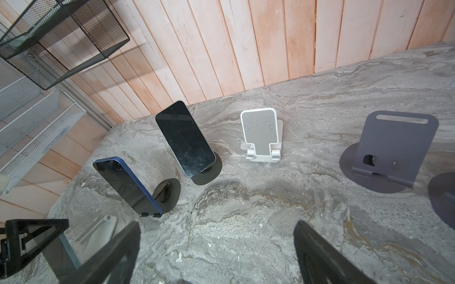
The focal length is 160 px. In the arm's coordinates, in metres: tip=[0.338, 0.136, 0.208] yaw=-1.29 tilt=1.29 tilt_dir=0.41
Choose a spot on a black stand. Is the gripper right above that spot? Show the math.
Black stand: pixel (381, 162)
Going straight down, the gripper lands at: (271, 275)
Error right in the picture ≈ 0.175 m
Error up in the picture ≈ 0.094 m
Picture right, in the arm's axes = (cos(yaw), sin(yaw)) = (cos(-1.29), sin(-1.29)) = (0.277, -0.961)
Picture up, in the arm's axes = (-sin(yaw), cos(yaw)) = (0.961, 0.277)
Move = error right × picture right + error up × picture up = 0.175 × (0.277, -0.961) + 0.094 × (0.961, 0.277) = (0.139, -0.142) m
New position = tip + move = (0.338, 0.136) + (0.139, -0.142) = (0.477, -0.006) m
Length of the move = √(0.139² + (-0.142)²) = 0.199 m
Lined up (within 0.02 m)? 0.199 ≥ 0.02, so no
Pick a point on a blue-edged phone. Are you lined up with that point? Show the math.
Blue-edged phone: pixel (112, 169)
Going straight down, the gripper lands at: (271, 275)
Error right in the picture ≈ -0.206 m
Error up in the picture ≈ 0.129 m
Picture right, in the arm's axes = (cos(yaw), sin(yaw)) = (cos(-1.29), sin(-1.29)) = (0.277, -0.961)
Picture up, in the arm's axes = (-sin(yaw), cos(yaw)) = (0.961, 0.277)
Move = error right × picture right + error up × picture up = -0.206 × (0.277, -0.961) + 0.129 × (0.961, 0.277) = (0.067, 0.234) m
New position = tip + move = (0.338, 0.136) + (0.067, 0.234) = (0.405, 0.370) m
Length of the move = √(0.067² + 0.234²) = 0.243 m
Lined up (within 0.02 m)? 0.243 ≥ 0.02, so no
